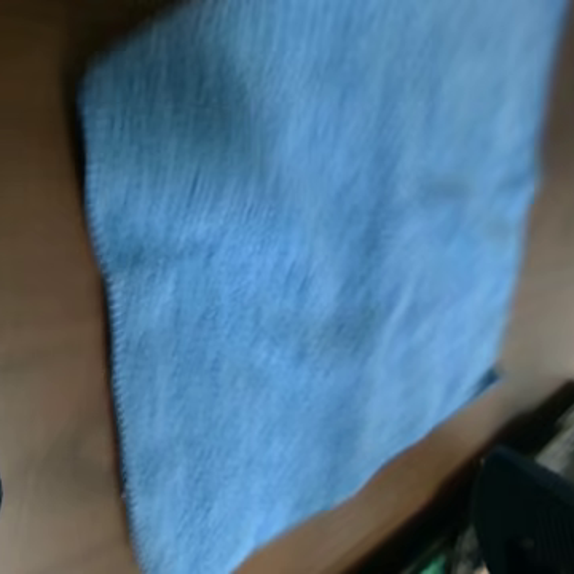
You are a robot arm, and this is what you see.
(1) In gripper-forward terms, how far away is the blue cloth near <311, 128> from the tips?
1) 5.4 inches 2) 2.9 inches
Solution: 1) 5.4 inches
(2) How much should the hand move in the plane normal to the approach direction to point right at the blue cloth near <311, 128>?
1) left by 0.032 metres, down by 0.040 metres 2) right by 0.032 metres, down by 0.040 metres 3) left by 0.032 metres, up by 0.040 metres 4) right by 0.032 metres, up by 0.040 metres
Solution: 4) right by 0.032 metres, up by 0.040 metres
